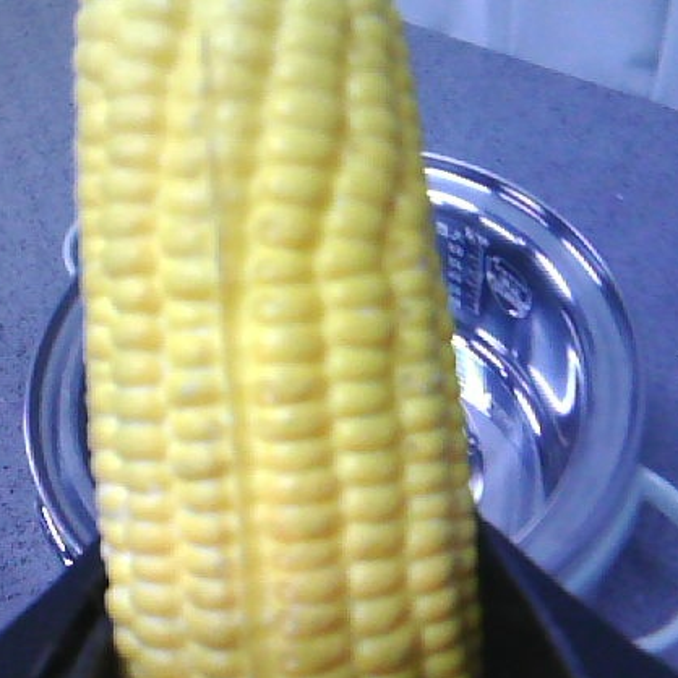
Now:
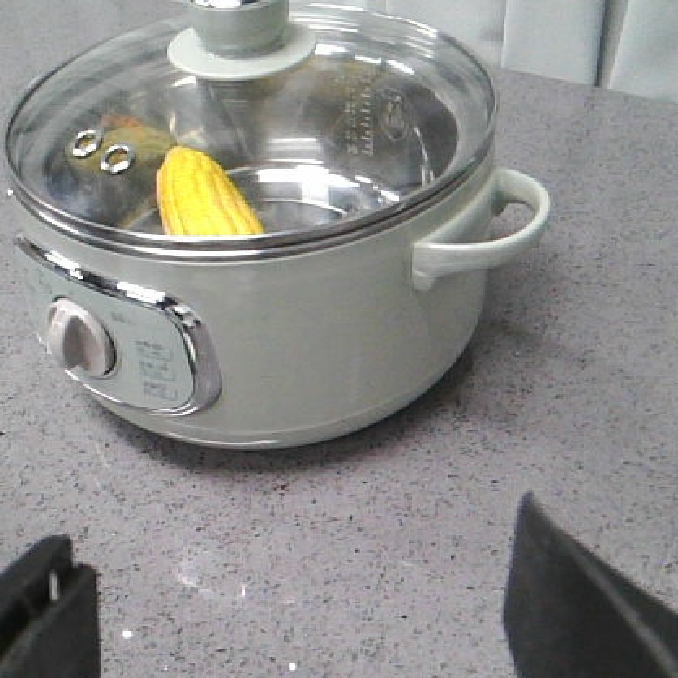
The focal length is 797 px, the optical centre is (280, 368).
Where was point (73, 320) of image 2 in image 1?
hidden
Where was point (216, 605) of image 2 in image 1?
out of view
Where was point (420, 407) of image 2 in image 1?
hidden
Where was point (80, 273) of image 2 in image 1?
hidden
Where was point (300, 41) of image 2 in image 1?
hidden
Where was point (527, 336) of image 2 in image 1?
[659, 565]
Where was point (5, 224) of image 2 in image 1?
hidden
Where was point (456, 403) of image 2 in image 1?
hidden
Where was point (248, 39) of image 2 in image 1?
hidden
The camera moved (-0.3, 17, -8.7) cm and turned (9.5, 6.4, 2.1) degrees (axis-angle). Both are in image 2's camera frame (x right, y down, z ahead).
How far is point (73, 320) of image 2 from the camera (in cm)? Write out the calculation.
Same point in image 1: hidden, so can't triangulate
Depth by eye ≈ 34.8 cm
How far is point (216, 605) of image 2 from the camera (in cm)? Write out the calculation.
Same point in image 1: out of view, so can't triangulate
Depth by eye ≈ 35.4 cm
